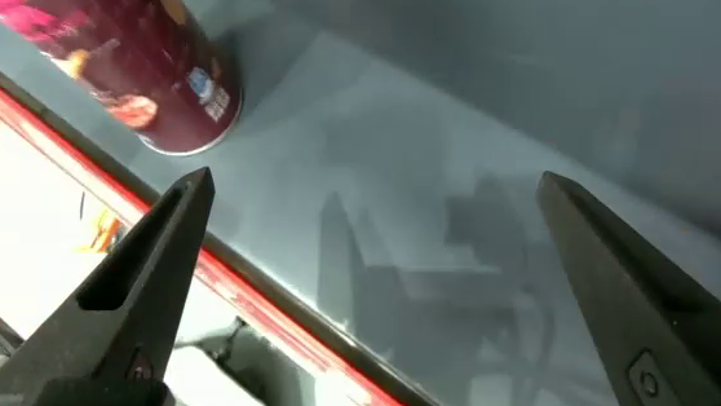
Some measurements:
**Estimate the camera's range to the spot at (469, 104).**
0.251m.

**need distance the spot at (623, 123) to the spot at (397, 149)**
0.128m.

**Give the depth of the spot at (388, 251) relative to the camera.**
0.226m.

